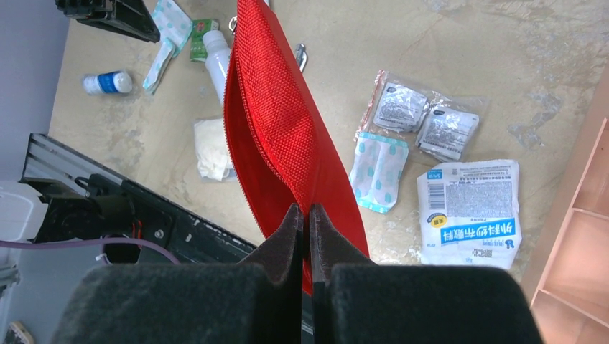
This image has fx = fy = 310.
extra depth of the spot at pixel (577,59) over the spot at pixel (250,40) - 171 mm
extra depth of the spot at pixel (557,272) over the spot at pixel (239,92) - 143 mm
extra depth of the spot at pixel (46,74) over the spot at pixel (306,230) - 478 mm
the spot at pixel (287,64) distance from the spot at pixel (577,59) - 324 mm
the spot at pixel (287,64) camera range - 134 mm
the spot at pixel (250,40) ↔ the spot at pixel (46,74) distance - 683 mm
